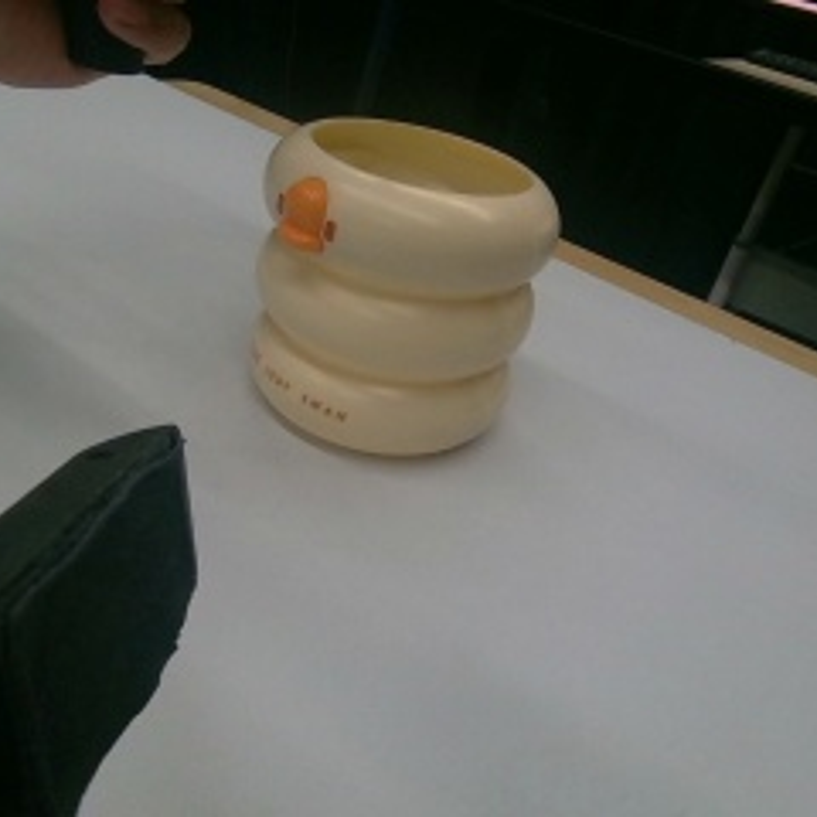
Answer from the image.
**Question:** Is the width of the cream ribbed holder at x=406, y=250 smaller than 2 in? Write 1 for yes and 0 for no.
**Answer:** 0

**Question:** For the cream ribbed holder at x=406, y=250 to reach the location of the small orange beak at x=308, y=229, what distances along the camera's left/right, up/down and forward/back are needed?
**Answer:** 1.2 in left, 0.3 in up, 0.1 in forward

